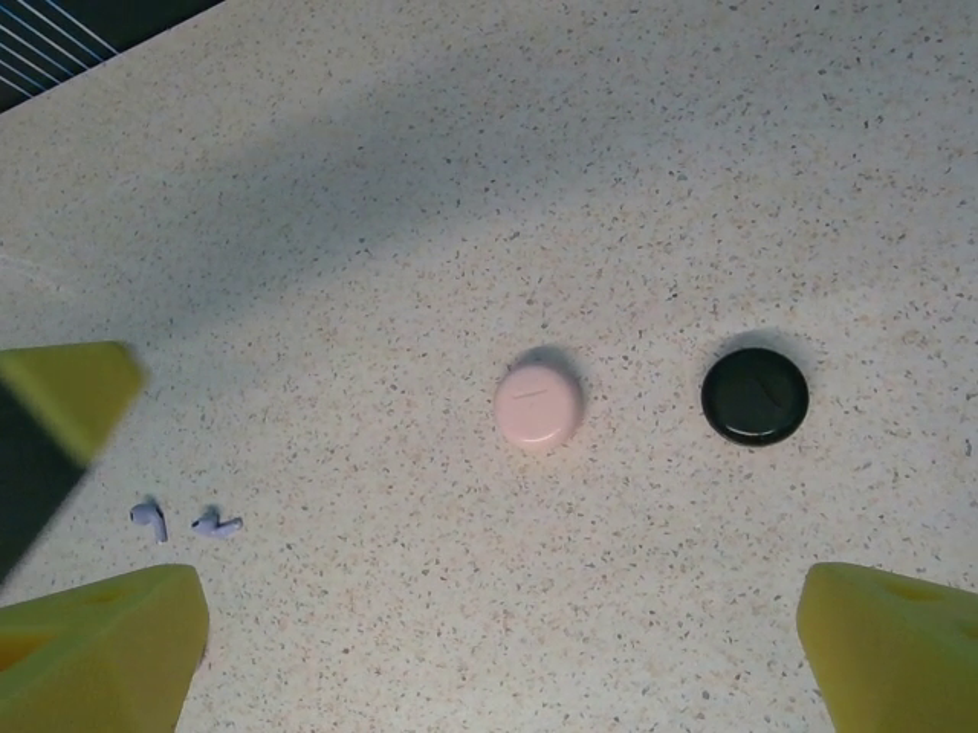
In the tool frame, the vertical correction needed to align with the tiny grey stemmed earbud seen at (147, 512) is 20 centimetres down.
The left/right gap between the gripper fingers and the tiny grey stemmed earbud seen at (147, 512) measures 24 centimetres to the left.
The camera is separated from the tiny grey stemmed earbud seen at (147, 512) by 42 centimetres.
